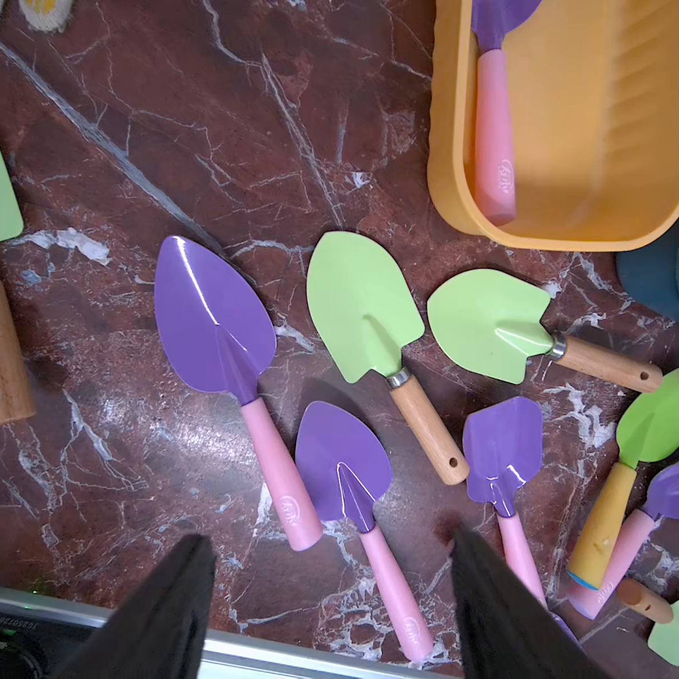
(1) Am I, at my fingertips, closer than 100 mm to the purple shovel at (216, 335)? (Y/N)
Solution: N
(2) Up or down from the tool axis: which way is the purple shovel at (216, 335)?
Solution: down
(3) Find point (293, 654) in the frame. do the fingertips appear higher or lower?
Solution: higher
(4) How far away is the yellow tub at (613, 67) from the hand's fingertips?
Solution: approx. 14 in
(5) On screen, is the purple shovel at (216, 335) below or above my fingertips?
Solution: above
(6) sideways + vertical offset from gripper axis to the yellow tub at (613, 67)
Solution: 8 in to the right, 5 in up
